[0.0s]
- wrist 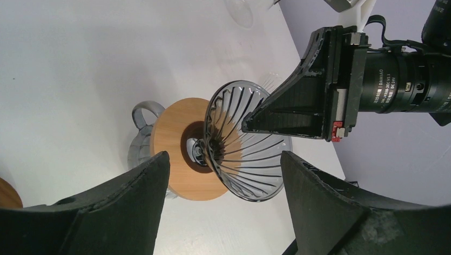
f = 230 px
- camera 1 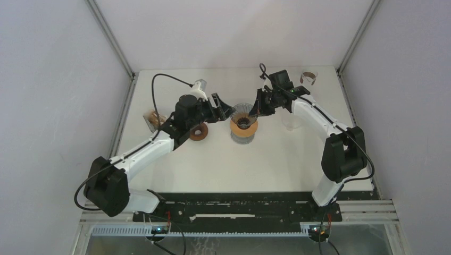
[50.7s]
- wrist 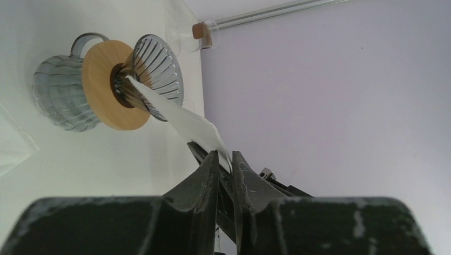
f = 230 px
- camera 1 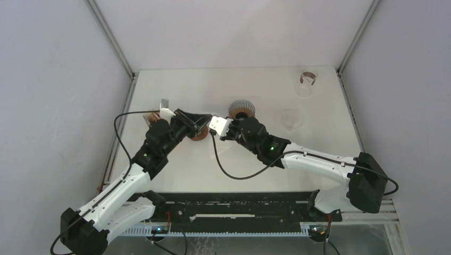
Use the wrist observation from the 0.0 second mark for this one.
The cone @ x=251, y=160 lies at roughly 24 centimeters from the camera.
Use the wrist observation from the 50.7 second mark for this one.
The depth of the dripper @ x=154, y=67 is 33 centimeters.
